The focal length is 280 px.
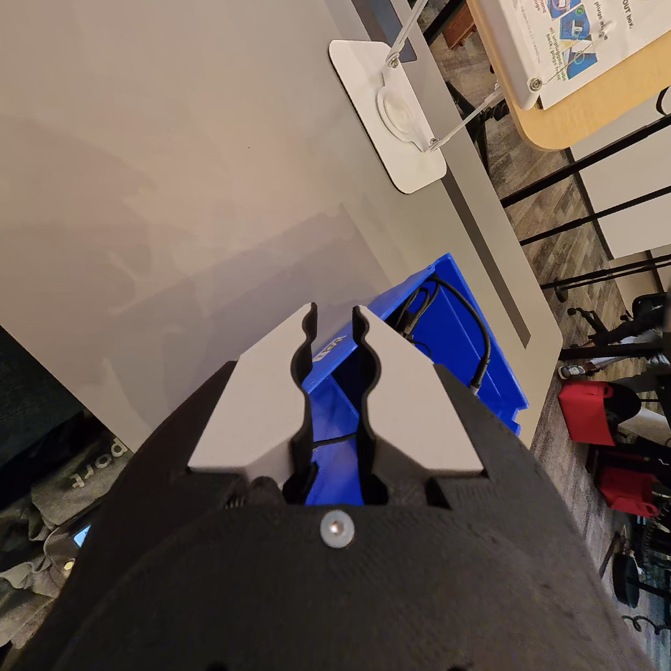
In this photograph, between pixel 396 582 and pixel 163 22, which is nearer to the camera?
pixel 396 582

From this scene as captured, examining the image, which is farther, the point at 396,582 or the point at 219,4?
the point at 219,4

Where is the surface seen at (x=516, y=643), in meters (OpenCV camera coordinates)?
(0.025, 0.042, 0.038)

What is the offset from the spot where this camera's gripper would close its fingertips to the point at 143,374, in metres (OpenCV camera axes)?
(-0.148, 0.045, 0.064)

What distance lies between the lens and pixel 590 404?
6.972 ft

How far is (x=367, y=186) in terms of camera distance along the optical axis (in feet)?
1.28

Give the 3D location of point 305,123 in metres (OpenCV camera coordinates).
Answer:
(-0.037, -0.258, 0.343)

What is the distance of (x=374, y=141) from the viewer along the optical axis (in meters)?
0.41

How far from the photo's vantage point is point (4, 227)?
18.6 cm

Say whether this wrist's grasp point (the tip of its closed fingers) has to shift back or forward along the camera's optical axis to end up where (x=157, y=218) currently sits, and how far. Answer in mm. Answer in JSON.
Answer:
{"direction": "forward", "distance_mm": 86}

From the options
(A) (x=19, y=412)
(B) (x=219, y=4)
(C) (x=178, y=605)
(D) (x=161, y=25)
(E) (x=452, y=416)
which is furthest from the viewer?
(B) (x=219, y=4)

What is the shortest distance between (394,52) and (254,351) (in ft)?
1.78

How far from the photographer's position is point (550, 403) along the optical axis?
2210 mm

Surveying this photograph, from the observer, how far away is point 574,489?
87.26 inches

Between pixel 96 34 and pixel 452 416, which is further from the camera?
pixel 96 34

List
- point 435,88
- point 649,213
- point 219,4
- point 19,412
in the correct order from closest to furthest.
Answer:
1. point 19,412
2. point 219,4
3. point 435,88
4. point 649,213

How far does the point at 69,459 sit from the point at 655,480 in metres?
3.86

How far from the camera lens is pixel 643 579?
2.62 m

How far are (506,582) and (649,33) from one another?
0.52 meters

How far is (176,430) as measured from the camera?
0.07 m

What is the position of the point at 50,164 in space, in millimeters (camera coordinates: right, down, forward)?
(-206, -124, 204)

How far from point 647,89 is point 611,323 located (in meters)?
4.46

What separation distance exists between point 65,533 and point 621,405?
3.08 metres

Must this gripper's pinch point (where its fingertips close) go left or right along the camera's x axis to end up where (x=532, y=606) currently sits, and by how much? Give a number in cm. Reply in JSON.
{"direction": "right", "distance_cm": 2.9}

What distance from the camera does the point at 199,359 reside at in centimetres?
24.0

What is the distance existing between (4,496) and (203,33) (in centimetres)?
68.3

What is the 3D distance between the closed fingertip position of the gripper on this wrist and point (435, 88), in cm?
62.4
